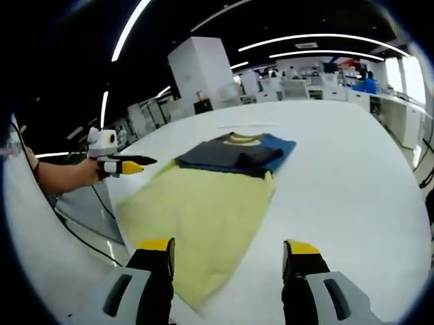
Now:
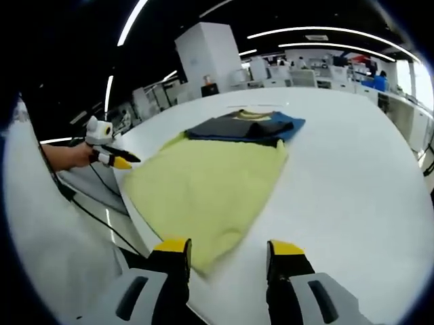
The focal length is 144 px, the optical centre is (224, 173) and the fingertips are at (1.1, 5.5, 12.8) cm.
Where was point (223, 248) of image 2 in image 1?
[212, 286]
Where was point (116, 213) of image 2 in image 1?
[113, 243]
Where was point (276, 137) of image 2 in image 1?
[264, 168]
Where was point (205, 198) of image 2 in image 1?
[194, 236]
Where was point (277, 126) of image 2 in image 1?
[265, 154]
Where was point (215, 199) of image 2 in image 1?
[204, 237]
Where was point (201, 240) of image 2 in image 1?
[191, 276]
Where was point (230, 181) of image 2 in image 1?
[218, 218]
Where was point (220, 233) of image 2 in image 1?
[209, 271]
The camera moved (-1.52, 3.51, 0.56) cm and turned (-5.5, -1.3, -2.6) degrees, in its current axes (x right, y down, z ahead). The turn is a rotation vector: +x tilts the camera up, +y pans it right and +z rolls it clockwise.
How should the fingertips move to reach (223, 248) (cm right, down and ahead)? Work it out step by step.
Same point in image 1: (212, 286)
Lens distortion: too large to triangulate
Depth ≈ 12.1 cm
Right of the camera ≈ -0.1 cm
Down from the camera ≈ 7.0 cm
Offset = (right, down, depth) - fingertips = (-0.1, 7.0, 12.1) - (1.1, 5.5, 12.8) = (-1.2, 1.5, -0.7) cm
Would the fingertips close on that exact spot? maybe
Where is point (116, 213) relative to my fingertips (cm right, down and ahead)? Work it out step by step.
Same point in image 1: (113, 243)
Lens distortion: too large to triangulate
Depth ≈ 22.9 cm
Right of the camera ≈ -22.5 cm
Down from the camera ≈ 8.3 cm
Offset = (right, down, depth) - fingertips = (-22.5, 8.3, 22.9) - (1.1, 5.5, 12.8) = (-23.6, 2.8, 10.1) cm
Would the fingertips close on that exact spot? no
